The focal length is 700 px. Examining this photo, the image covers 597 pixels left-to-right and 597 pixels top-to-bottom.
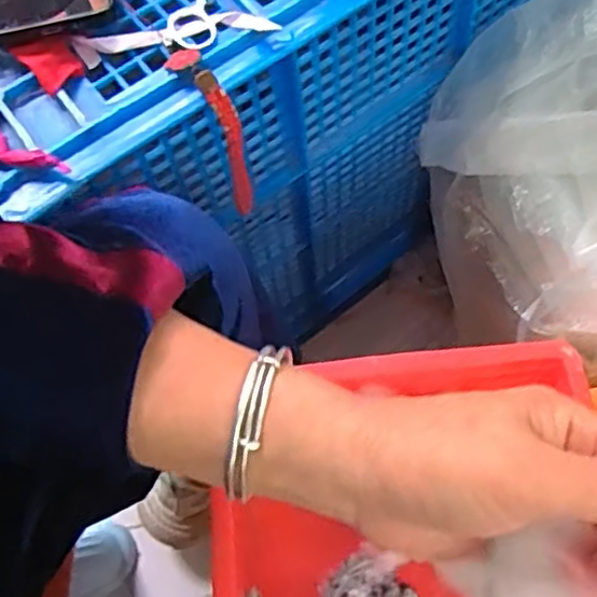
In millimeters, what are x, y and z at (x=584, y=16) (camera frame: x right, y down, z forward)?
(218, -215, 503)

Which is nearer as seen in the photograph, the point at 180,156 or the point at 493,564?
the point at 493,564

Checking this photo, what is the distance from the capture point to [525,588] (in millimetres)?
262

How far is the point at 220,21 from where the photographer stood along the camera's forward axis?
0.434 m

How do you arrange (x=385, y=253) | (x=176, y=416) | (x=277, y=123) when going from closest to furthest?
(x=176, y=416), (x=277, y=123), (x=385, y=253)

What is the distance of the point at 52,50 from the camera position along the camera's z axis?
430 mm

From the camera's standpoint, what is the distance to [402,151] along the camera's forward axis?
68.8 centimetres

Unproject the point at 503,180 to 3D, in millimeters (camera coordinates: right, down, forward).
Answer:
(169, -97, 558)

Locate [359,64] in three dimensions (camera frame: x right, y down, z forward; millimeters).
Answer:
(46, -178, 514)

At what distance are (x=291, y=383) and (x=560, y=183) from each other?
1.213 ft

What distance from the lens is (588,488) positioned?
0.233 metres

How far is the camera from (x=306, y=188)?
0.606m

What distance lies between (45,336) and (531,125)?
389 millimetres

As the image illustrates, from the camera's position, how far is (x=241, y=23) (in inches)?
17.04

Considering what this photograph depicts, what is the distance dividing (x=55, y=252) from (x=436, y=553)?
20.2 cm

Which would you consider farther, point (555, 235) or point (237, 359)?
point (555, 235)

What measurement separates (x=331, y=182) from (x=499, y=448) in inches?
16.72

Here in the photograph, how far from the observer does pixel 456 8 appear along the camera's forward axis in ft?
1.765

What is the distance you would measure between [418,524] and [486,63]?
41.4 centimetres

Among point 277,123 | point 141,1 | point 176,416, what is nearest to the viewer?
point 176,416

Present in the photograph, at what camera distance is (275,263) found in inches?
27.53

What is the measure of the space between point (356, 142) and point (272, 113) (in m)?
0.127

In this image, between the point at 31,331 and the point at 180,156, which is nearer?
the point at 31,331
